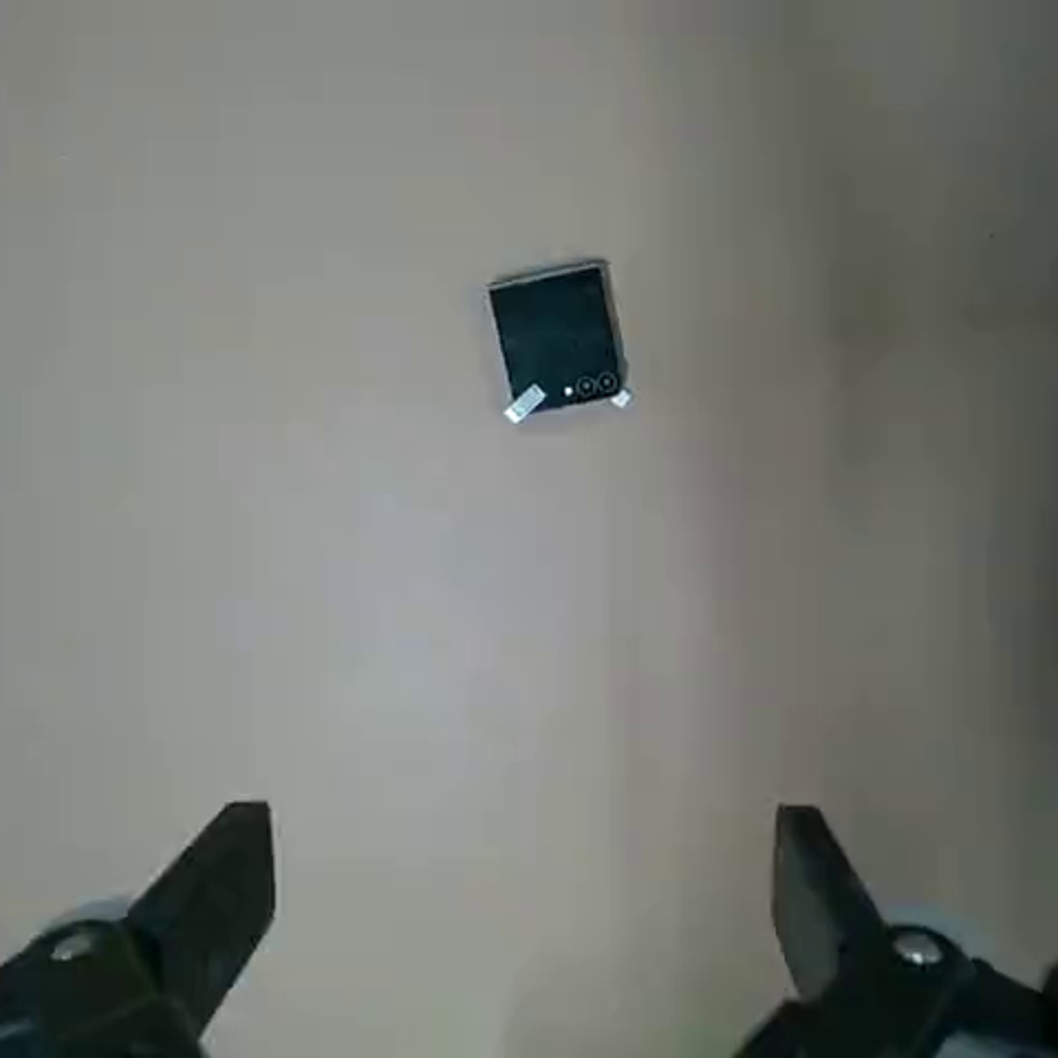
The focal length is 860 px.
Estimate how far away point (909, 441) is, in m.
0.558
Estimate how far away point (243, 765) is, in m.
0.604
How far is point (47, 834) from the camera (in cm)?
61.6
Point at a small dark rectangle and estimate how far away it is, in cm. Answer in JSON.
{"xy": [558, 331], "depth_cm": 53.8}
